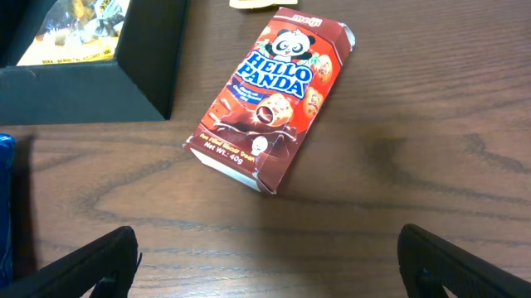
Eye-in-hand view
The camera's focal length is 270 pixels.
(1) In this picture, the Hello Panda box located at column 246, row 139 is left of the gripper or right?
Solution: left
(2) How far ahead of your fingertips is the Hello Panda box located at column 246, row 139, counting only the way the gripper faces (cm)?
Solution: 9.2 cm
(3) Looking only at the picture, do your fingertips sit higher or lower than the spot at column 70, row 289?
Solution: higher
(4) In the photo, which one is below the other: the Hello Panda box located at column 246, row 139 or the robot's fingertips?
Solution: the robot's fingertips
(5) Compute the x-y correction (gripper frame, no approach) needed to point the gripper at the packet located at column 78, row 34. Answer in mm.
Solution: left by 152 mm / up by 65 mm
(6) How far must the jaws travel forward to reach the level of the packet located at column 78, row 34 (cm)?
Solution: 16.3 cm
